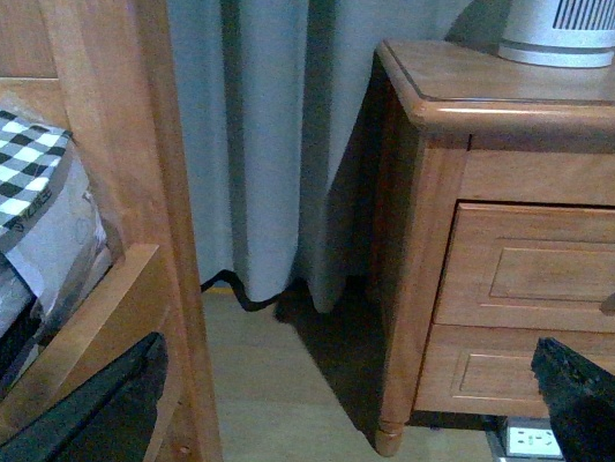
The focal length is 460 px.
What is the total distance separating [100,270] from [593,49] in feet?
1.812

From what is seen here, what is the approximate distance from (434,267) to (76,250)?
325 millimetres

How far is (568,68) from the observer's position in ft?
1.696

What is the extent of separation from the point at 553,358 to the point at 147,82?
0.288m

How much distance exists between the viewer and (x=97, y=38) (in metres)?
0.288

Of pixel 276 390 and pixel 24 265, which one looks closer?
pixel 24 265

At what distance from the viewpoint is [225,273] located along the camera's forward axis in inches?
40.47

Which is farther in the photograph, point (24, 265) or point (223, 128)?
point (223, 128)

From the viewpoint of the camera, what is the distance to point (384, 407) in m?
0.580

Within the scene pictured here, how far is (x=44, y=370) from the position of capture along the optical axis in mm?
235

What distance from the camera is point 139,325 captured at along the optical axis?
0.325 m

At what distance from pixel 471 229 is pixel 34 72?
37.8 cm

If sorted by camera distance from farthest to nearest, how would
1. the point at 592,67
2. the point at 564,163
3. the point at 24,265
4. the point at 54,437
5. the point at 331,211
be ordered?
the point at 331,211 > the point at 592,67 > the point at 564,163 > the point at 24,265 > the point at 54,437

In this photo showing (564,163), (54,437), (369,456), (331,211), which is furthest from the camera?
(331,211)

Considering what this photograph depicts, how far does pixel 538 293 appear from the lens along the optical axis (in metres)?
0.466

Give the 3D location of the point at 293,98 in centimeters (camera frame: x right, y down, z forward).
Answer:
(-2.2, -20.7, 73.7)

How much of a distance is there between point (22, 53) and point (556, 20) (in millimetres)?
517

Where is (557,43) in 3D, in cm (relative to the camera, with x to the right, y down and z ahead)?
(27.8, -20.8, 52.0)

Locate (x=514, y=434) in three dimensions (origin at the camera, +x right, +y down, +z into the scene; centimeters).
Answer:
(28.7, 28.2, 62.0)

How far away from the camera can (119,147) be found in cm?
32.2

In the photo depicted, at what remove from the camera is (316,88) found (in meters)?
0.732

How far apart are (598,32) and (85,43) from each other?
20.23 inches

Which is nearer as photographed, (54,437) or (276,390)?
(54,437)
